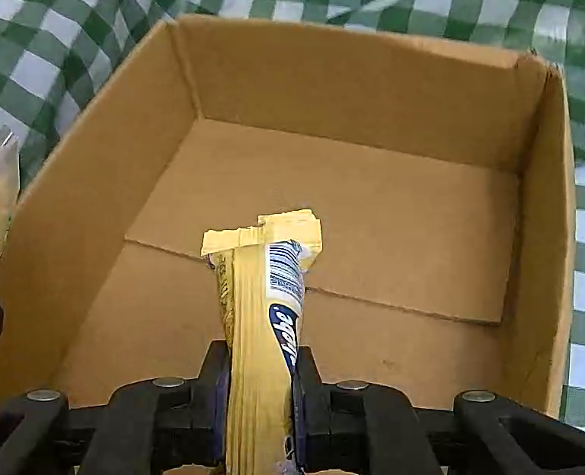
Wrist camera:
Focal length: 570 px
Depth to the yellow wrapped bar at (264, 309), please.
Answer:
0.141 meters
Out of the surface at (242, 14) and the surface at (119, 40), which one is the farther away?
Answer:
The surface at (242, 14)
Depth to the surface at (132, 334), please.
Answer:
0.350 meters
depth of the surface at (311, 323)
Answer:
0.347 meters
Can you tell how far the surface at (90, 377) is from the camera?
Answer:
0.332 meters
